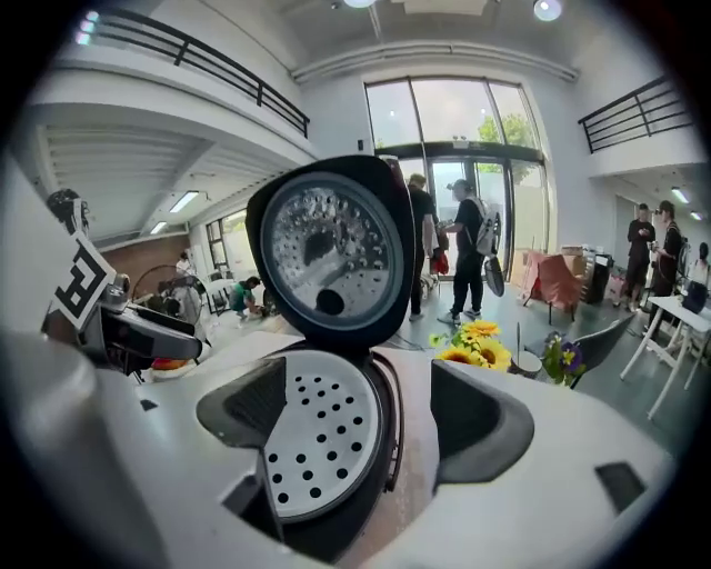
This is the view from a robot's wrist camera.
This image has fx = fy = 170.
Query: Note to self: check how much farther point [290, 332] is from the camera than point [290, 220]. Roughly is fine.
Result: 216cm.
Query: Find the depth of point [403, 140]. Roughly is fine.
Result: Roughly 253cm.
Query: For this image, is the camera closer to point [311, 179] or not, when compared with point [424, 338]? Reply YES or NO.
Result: YES
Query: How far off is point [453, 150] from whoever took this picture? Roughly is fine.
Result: Point [453, 150] sits about 236cm away.
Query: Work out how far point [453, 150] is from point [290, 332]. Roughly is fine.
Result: Estimated: 422cm.
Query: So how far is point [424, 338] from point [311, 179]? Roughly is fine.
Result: Around 181cm, point to point.
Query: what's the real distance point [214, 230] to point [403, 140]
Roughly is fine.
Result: Around 585cm.
